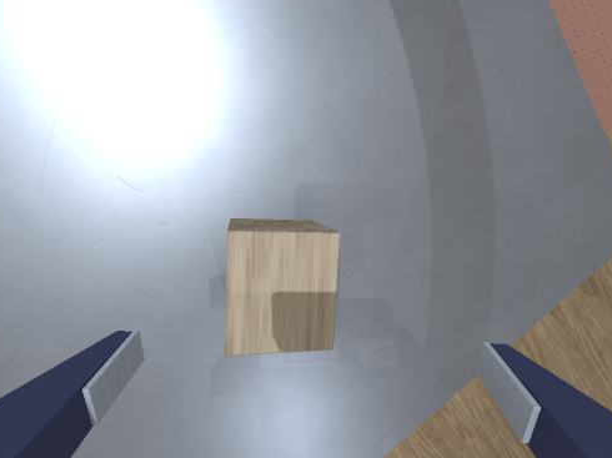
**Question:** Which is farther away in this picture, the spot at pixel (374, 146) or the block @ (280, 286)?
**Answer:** spot at pixel (374, 146)

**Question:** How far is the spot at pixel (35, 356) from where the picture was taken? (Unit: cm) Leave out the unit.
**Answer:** 19.0

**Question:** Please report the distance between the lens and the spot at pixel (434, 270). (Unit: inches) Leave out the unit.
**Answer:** 9.5

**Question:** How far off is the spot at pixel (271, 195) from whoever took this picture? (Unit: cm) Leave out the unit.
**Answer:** 20.8

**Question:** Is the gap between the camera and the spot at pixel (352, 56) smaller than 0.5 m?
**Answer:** Yep

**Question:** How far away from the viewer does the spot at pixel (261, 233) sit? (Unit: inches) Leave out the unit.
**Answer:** 5.8

